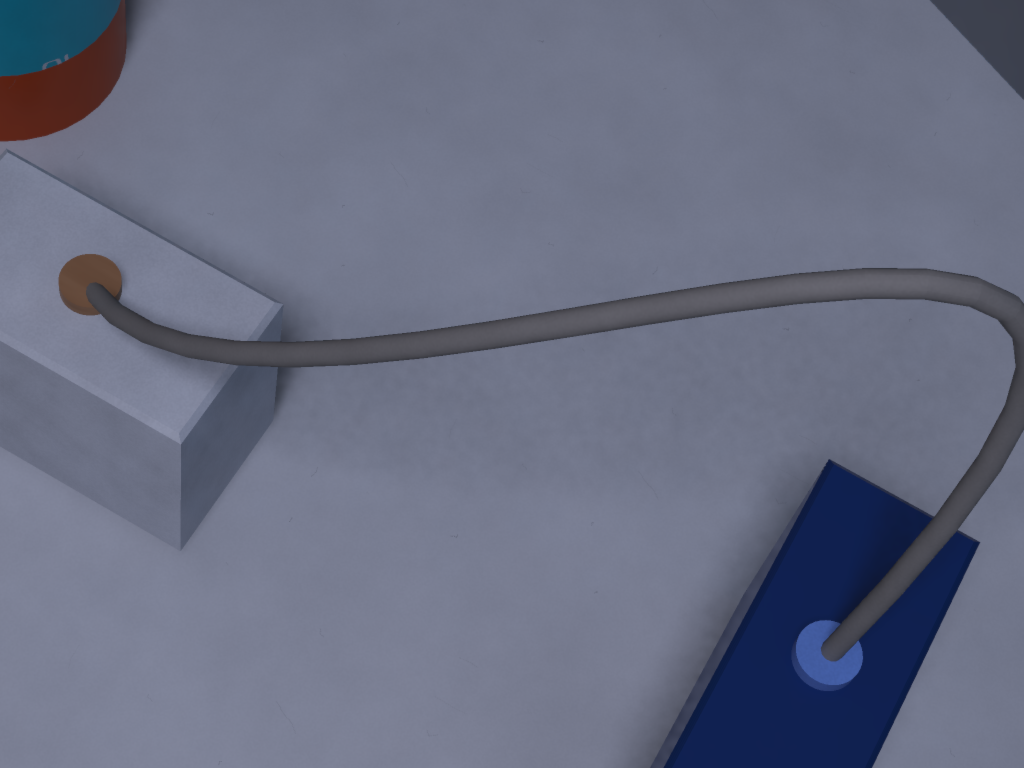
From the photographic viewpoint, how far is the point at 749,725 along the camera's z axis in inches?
22.71

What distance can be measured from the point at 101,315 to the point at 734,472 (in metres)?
0.234

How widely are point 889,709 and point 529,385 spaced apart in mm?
209

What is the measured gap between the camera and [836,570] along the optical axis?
0.603 m

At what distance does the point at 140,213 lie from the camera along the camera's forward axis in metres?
0.755

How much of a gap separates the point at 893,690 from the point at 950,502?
3.53 inches

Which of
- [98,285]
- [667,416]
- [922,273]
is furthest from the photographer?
[667,416]

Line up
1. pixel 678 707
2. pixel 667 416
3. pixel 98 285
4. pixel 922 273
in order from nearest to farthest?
pixel 922 273 → pixel 98 285 → pixel 678 707 → pixel 667 416

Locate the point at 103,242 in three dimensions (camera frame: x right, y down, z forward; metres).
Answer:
(-0.127, -0.044, 0.650)

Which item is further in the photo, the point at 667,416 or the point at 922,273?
the point at 667,416

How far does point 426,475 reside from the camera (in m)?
0.723

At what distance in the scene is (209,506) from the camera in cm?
70.0

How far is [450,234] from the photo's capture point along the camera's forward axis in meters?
0.770

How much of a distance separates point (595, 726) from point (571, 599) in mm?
45

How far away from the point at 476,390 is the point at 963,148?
227 mm

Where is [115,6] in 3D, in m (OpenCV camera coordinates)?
(-0.141, -0.134, 0.742)

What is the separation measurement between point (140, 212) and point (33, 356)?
0.137 metres

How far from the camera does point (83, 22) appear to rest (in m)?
0.724

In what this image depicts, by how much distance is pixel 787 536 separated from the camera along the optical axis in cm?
60.8

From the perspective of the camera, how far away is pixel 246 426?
27.16 inches

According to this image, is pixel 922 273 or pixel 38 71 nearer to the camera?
pixel 922 273

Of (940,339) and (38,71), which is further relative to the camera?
(940,339)

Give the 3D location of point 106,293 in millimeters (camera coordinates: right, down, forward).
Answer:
(-122, -27, 627)
